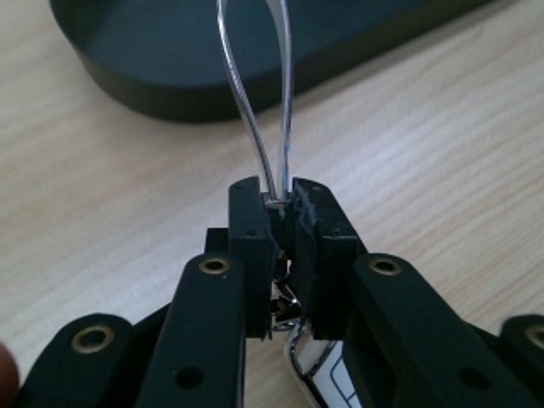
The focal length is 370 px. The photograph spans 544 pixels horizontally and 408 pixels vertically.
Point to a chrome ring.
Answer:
(284, 305)

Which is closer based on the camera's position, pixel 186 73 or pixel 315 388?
pixel 315 388

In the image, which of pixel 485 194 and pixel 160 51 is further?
pixel 160 51

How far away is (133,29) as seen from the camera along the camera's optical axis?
19.6 cm

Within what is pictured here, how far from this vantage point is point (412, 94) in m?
0.188

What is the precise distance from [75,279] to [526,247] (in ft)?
0.623

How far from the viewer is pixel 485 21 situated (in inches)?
8.09

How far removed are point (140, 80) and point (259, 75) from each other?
0.050 m

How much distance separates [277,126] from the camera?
17.8 cm

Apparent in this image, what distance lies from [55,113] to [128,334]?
0.162 meters

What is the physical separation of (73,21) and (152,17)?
4.1 centimetres

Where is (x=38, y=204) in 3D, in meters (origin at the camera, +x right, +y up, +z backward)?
(-0.107, 0.000, -0.160)

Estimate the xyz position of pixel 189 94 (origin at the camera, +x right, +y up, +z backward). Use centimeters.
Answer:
(-3.5, 4.6, -15.3)

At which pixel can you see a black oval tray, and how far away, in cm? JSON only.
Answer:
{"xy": [160, 84], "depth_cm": 14.9}

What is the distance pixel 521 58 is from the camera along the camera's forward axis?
7.78 inches

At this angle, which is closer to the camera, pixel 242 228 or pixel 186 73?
pixel 242 228

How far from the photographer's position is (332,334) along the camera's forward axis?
8.8 centimetres

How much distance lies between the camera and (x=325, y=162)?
17.3cm

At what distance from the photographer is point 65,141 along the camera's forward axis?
6.78 inches
